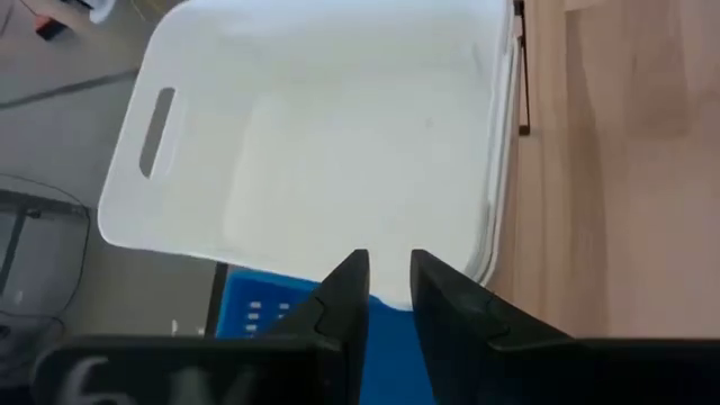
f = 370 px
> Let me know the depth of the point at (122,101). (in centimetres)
226.2 cm.
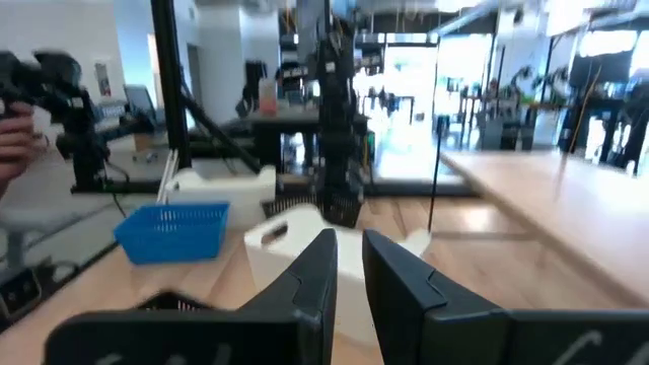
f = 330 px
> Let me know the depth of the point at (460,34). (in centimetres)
375.5 cm.
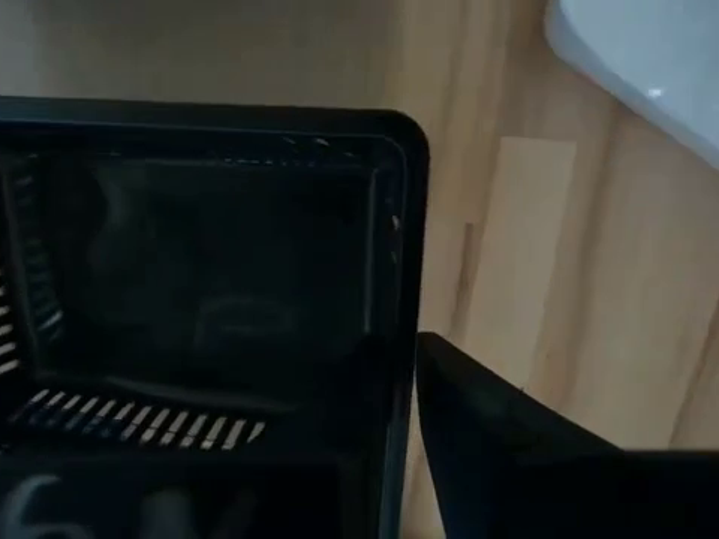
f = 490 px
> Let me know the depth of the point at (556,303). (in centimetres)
27.7 cm.
